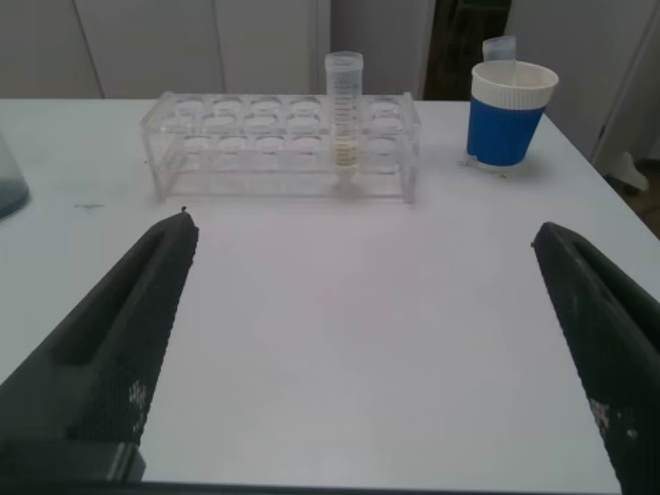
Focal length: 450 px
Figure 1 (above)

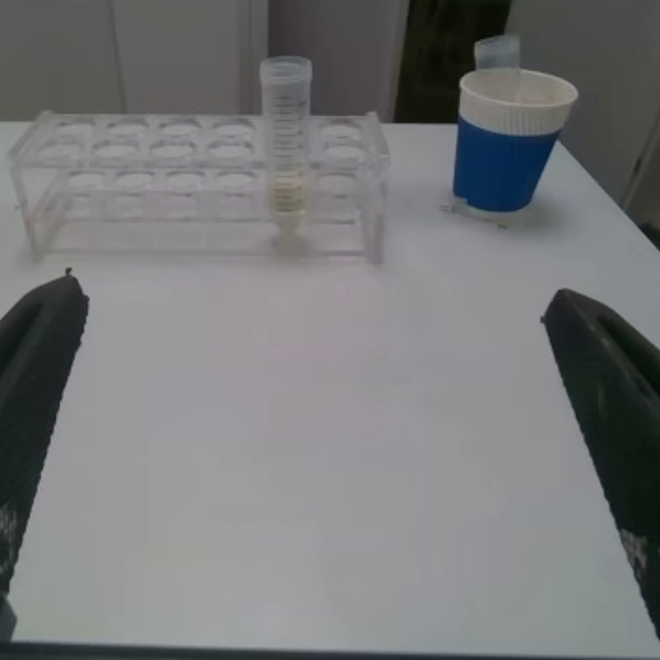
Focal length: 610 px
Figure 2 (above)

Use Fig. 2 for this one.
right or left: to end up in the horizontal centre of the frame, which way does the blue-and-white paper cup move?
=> left
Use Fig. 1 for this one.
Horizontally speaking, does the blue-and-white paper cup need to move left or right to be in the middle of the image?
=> left
